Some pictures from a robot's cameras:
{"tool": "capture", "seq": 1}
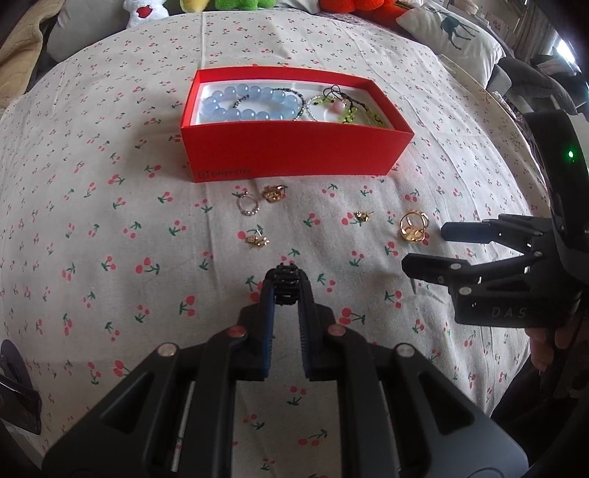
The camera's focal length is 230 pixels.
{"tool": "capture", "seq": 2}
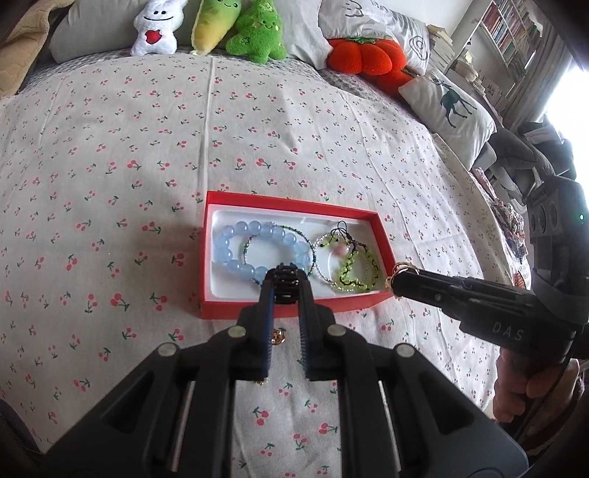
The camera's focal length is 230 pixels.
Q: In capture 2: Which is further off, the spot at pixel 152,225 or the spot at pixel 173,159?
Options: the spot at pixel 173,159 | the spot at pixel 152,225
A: the spot at pixel 173,159
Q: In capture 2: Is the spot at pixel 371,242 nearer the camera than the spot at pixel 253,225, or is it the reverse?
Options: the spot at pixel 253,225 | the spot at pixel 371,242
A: the spot at pixel 253,225
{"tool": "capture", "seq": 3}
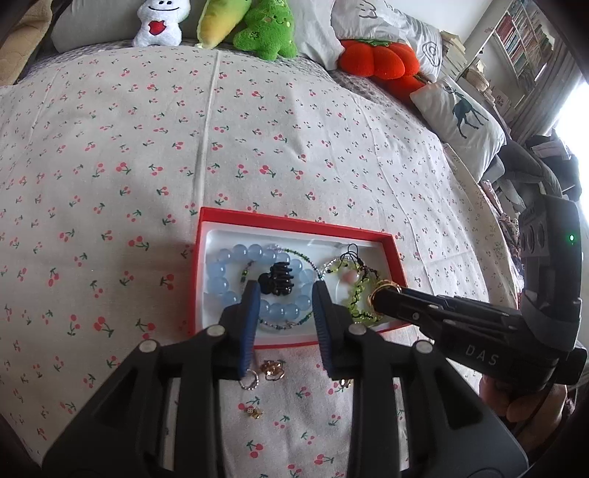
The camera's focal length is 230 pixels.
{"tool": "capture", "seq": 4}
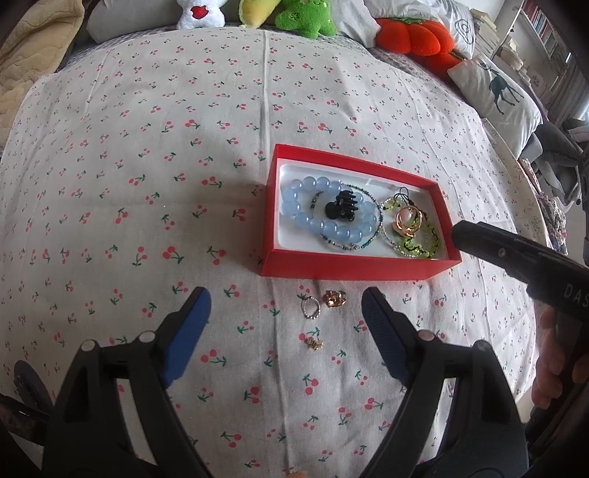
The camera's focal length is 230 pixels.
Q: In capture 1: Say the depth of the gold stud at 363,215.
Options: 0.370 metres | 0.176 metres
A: 0.176 metres
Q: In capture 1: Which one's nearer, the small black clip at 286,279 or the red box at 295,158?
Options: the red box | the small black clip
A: the small black clip
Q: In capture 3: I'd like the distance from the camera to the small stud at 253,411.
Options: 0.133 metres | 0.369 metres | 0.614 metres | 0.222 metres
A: 0.133 metres
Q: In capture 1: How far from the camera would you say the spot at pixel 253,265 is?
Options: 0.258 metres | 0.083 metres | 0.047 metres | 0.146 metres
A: 0.146 metres
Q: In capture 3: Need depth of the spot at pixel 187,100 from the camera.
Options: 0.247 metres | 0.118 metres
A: 0.247 metres
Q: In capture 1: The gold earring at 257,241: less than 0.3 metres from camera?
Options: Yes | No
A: Yes
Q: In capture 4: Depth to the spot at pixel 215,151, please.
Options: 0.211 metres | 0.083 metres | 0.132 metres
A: 0.211 metres
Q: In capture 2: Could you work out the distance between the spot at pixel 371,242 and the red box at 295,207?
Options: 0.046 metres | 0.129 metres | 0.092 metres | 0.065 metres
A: 0.092 metres
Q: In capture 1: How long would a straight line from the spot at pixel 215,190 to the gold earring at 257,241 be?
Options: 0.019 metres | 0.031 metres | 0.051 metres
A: 0.051 metres
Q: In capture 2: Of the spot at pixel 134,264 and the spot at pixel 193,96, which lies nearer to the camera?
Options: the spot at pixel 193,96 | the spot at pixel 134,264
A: the spot at pixel 134,264
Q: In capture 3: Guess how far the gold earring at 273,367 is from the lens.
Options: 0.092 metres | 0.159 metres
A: 0.159 metres
